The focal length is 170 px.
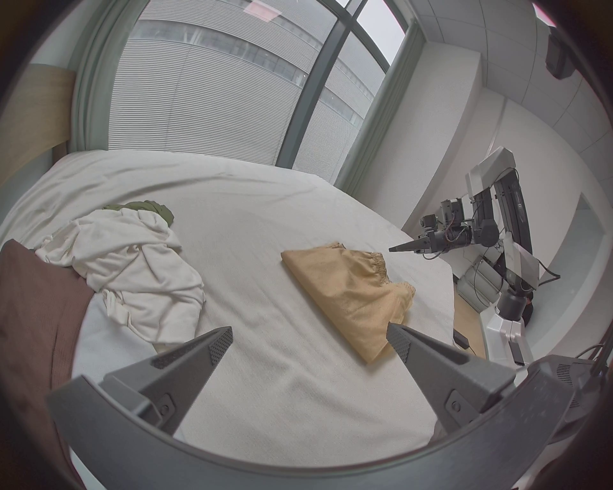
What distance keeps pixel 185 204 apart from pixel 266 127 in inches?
45.58

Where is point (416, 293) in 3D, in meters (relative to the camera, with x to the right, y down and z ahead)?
(0.337, 0.147, 0.437)

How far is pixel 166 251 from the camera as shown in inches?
7.84

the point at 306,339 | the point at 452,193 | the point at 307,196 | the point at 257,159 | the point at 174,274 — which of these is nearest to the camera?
the point at 174,274

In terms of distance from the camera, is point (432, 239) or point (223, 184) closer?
point (432, 239)

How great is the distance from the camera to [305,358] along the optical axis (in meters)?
0.197

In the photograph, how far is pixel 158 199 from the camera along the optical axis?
1.075 feet

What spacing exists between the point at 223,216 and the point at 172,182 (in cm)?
24.2

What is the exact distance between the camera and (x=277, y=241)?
0.393 m

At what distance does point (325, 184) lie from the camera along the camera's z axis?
1.360 m

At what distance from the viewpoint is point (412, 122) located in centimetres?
143.7

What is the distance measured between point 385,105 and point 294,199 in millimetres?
1785

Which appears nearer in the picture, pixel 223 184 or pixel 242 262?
pixel 242 262

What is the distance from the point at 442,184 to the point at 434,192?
0.206 meters

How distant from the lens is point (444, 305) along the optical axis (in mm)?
443

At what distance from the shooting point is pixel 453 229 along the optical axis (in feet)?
1.010

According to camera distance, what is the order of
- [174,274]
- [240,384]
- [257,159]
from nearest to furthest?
[240,384] < [174,274] < [257,159]

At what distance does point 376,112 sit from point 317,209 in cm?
162.5

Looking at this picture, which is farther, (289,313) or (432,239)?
(432,239)

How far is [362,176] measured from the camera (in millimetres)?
1932

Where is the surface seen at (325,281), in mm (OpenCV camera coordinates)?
(34, 66, 291)

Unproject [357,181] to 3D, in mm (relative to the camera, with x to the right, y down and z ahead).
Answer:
(628, -790, 1928)

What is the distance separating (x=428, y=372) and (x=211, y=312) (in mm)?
239
